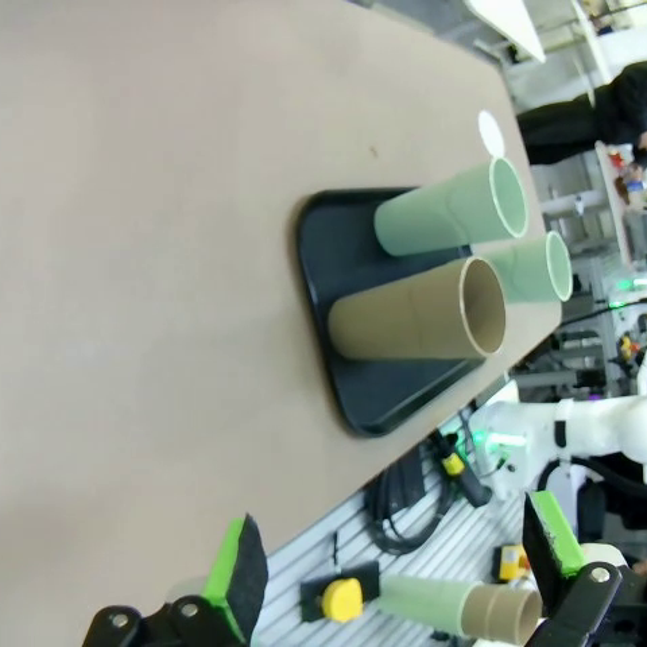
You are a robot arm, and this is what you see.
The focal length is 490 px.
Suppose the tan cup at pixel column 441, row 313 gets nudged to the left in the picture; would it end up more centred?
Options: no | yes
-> yes
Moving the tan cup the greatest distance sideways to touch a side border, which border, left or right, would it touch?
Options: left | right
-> left
